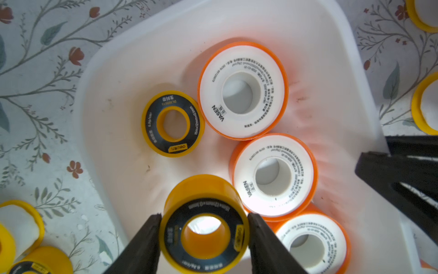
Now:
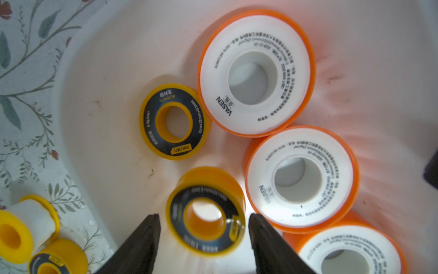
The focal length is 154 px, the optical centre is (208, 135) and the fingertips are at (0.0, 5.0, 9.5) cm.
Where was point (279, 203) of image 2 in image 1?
[259, 196]
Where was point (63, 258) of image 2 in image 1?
[48, 265]
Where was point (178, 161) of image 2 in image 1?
[175, 158]
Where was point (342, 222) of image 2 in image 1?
[305, 211]
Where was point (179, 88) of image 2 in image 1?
[180, 95]
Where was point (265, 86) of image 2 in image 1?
[250, 100]
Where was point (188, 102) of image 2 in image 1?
[187, 107]
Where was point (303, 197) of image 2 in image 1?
[277, 191]
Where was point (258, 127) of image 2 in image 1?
[245, 132]
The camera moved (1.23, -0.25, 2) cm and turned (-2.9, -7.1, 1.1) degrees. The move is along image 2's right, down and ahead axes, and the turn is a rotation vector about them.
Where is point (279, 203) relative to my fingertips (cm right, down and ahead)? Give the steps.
Match in image 1: (259, 196)
Lens distortion: small, but non-square pixels can throw off triangulation
Depth by eye ~ 10.5 cm
Right of the camera ~ 4.9 cm
Down from the camera ~ 4.3 cm
From the fingertips = (right, down, depth) - fingertips = (4.9, 4.3, 10.5) - (0.0, 5.0, 9.5) = (4.9, -0.7, 1.0) cm
Between the fingers? maybe
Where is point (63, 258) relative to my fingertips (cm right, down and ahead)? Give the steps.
Match in image 1: (48, 265)
Lens distortion: small
Without the rotation = (48, 265) rotated by (2.9, 7.1, -1.1) degrees = (90, 242)
Parallax in x = 90 - 63 = 27 px
Pixels from centre = 90 - 208 = -118 px
Depth = (focal length * move right - pixels from centre * move ahead) / parallax = (154 * 1.23 - (-118) * 2) / 27 = (189.42 - (-236)) / 27 = 425.42 / 27 = 15.8 cm
Right of the camera ~ -15.0 cm
Down from the camera ~ 11.9 cm
From the fingertips = (right, down, depth) - fingertips = (-15.0, 11.9, 15.8) - (0.0, 5.0, 9.5) = (-15.0, 6.9, 6.3) cm
Between the fingers? no
